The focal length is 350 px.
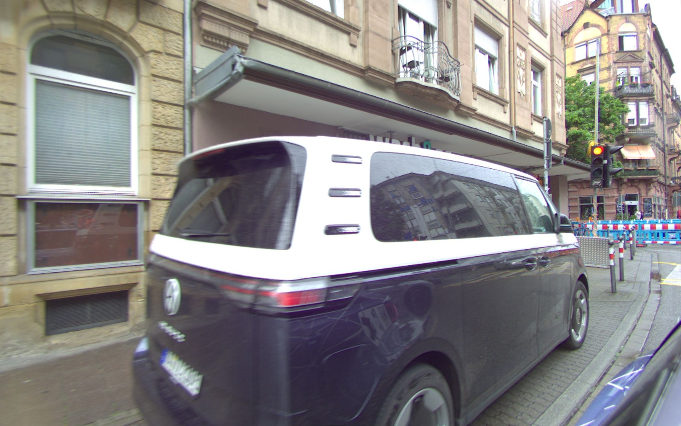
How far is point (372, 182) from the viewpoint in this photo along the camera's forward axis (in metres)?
1.74

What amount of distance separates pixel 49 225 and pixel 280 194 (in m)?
3.68

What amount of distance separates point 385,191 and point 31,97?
4577 mm

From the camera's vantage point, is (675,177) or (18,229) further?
(675,177)

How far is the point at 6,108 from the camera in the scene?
12.1ft

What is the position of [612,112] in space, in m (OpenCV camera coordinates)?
(21.37, -7.15, 27.20)

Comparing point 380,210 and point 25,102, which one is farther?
point 25,102

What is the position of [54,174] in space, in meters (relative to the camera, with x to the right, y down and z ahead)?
(-3.39, -0.39, 4.23)

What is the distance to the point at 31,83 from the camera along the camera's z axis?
4.11 m

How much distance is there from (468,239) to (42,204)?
4489 mm

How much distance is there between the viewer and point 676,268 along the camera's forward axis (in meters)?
8.91

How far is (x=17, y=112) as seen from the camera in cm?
378

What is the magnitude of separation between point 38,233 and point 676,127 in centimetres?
6202

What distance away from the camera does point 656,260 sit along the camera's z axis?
10.5 metres

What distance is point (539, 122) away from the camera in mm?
13493

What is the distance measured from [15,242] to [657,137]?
4102 cm

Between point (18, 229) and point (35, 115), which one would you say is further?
point (35, 115)

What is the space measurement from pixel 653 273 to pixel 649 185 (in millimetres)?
30260

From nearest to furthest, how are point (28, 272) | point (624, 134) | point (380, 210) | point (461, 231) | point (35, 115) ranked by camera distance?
point (380, 210)
point (461, 231)
point (28, 272)
point (35, 115)
point (624, 134)

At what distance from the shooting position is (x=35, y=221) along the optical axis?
382 cm

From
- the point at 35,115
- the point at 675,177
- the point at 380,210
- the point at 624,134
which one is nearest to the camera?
the point at 380,210

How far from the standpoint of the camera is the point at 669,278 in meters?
7.66

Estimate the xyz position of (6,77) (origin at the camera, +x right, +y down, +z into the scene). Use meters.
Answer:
(-3.47, -1.33, 3.70)
